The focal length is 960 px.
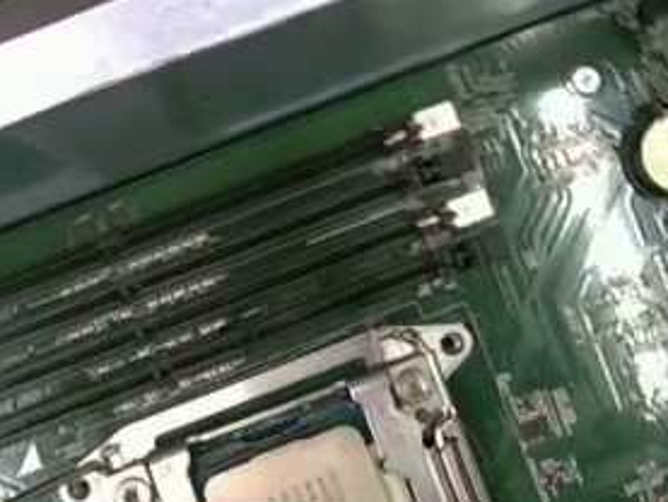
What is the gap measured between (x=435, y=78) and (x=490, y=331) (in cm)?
6.1

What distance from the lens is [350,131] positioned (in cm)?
22.5

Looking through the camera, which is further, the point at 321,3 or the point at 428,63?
the point at 428,63

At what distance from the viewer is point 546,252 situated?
0.231 metres

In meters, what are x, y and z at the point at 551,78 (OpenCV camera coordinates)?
(0.051, -0.041, 0.231)

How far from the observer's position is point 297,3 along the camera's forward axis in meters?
0.076

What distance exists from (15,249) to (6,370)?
1.11 inches

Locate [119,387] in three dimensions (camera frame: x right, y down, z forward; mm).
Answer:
(-50, 32, 221)

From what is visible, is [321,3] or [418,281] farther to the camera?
[418,281]

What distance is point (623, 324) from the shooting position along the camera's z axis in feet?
0.765

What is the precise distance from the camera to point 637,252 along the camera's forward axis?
234mm

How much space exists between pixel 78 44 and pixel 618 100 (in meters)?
0.182

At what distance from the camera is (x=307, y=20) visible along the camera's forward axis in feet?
0.263

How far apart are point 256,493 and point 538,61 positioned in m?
0.121

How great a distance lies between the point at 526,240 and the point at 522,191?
0.011 meters

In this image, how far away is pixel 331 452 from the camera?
8.61 inches

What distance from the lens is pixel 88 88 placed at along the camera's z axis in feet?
0.247

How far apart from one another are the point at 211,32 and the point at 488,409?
6.71 inches

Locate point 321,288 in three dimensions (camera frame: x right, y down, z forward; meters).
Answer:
(-0.003, 0.009, 0.225)

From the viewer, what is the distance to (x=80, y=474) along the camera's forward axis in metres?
0.220
